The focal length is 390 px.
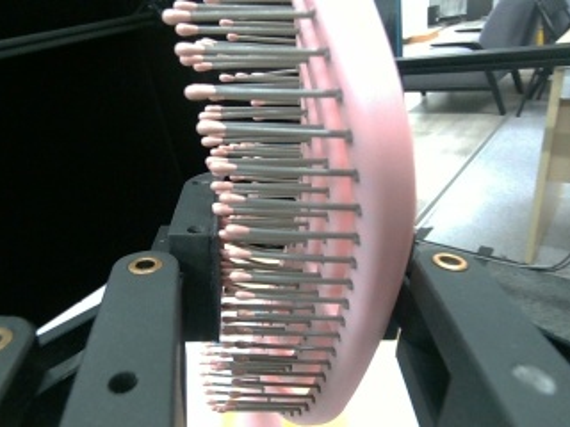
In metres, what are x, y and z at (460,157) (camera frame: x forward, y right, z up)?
(2.425, 1.043, 0.337)

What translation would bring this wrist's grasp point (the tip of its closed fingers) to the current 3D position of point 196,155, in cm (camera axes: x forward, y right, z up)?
(123.4, -31.0, 21.1)

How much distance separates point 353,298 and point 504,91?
3.78 meters

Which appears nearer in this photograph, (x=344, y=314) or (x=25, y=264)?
(x=344, y=314)

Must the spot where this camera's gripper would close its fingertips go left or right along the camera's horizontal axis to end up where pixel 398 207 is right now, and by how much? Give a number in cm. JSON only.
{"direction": "right", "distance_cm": 2.2}

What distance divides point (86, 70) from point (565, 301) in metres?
1.64

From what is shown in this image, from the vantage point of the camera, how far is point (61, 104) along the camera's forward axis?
40.35 inches

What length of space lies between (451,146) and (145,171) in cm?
204.7

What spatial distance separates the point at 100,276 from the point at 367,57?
4.419 ft

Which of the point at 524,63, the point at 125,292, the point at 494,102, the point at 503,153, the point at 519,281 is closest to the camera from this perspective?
the point at 125,292

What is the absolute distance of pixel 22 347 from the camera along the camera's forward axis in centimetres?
5.5

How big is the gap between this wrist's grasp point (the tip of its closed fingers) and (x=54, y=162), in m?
1.15

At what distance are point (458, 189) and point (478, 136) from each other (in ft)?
2.61

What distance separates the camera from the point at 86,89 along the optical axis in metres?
1.06

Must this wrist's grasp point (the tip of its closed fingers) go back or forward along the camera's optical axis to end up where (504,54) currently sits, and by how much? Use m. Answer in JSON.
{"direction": "forward", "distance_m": 0.770}

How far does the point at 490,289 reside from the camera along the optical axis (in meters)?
0.07

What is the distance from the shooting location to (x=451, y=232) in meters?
1.76

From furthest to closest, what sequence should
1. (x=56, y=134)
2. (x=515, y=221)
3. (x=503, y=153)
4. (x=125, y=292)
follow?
1. (x=503, y=153)
2. (x=515, y=221)
3. (x=56, y=134)
4. (x=125, y=292)

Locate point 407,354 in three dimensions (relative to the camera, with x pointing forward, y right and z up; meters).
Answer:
(0.083, 0.025, -0.030)

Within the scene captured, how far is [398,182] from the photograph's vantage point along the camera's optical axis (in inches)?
2.66

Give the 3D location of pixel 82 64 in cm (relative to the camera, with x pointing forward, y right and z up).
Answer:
(104.0, -57.2, 42.2)

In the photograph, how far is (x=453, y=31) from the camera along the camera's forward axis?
3.61 metres

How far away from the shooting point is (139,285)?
6.9cm

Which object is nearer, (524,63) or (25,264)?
(524,63)

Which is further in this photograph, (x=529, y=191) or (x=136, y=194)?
(x=529, y=191)

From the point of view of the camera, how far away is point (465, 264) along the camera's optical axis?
82mm

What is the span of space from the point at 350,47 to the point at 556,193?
5.944 feet
